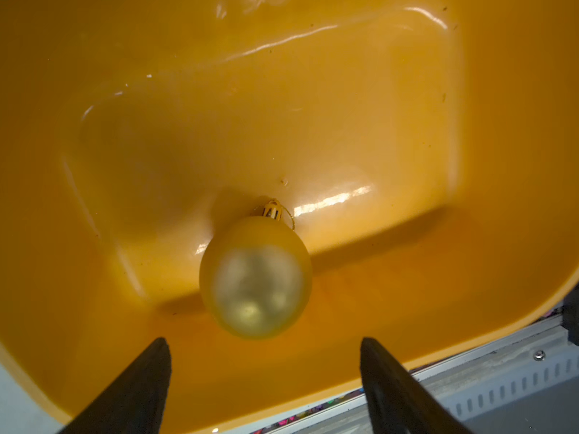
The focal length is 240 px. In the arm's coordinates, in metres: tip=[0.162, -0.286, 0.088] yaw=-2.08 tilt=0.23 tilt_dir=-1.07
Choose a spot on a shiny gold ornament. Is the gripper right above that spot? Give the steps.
Shiny gold ornament: pixel (256, 270)
Going straight down, the gripper lands at: (263, 309)
Offset right in the image ~ -0.003 m
Offset up in the image ~ 0.018 m
Image right, in the arm's axes = (cos(yaw), sin(yaw)) = (cos(-2.08), sin(-2.08)) = (-0.487, -0.873)
Image up, in the arm's axes = (-sin(yaw), cos(yaw)) = (0.873, -0.487)
Move = offset right * image right + offset up * image up = -0.003 * (-0.487, -0.873) + 0.018 * (0.873, -0.487) = (0.017, -0.006) m
Goal = tip + move = (0.162, -0.286) + (0.017, -0.006) = (0.179, -0.292) m
Distance to move = sqrt(0.017**2 + (-0.006)**2) = 0.018 m
Lined up (within 0.02 m)? 0.018 < 0.02, so yes
